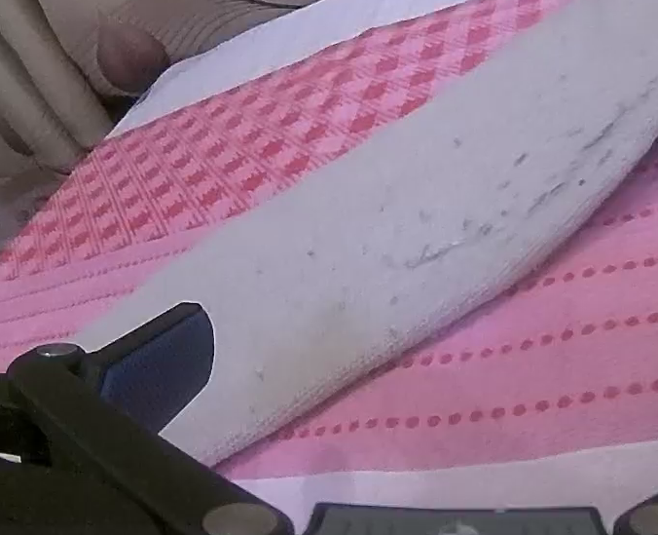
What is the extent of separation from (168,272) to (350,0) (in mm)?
271

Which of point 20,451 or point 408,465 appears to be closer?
point 20,451

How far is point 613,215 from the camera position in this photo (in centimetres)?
19.2

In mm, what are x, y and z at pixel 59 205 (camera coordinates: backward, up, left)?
(-459, 35, 179)

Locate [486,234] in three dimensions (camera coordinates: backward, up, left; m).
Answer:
(-0.209, 0.009, -0.046)

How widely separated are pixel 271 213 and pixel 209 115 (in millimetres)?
176

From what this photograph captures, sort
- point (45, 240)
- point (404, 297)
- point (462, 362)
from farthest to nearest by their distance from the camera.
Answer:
1. point (45, 240)
2. point (404, 297)
3. point (462, 362)

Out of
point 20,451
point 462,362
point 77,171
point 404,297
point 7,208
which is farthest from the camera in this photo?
point 7,208

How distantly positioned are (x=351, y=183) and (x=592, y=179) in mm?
102

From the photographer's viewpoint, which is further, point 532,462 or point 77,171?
point 77,171

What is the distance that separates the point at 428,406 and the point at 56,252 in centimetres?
28.6

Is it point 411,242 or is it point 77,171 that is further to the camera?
point 77,171

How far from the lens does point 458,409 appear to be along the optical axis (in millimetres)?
172

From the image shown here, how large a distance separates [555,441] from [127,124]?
0.450 meters

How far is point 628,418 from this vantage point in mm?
143

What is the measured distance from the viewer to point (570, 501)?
0.137 meters

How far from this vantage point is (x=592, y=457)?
5.57 inches

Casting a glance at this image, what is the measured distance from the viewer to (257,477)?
0.622 feet

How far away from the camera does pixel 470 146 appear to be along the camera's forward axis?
0.248m

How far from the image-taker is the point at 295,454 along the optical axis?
18.9cm

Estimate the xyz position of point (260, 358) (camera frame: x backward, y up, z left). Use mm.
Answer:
(-223, -28, 21)

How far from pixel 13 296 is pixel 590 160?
31.3cm

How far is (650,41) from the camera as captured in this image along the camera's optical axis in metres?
0.225
